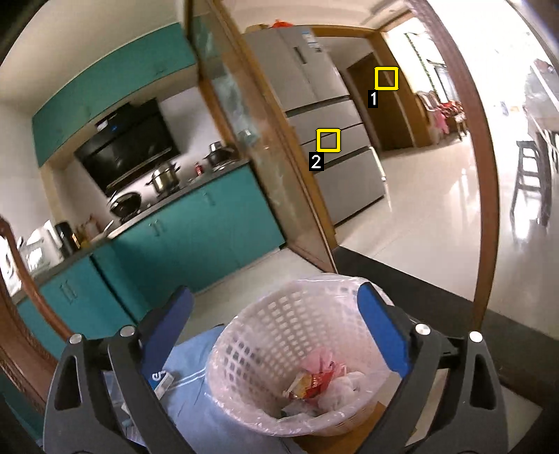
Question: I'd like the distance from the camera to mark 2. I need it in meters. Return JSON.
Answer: {"result_m": 1.6}

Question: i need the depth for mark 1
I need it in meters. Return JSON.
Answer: {"result_m": 2.9}

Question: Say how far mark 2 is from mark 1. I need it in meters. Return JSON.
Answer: {"result_m": 2.9}

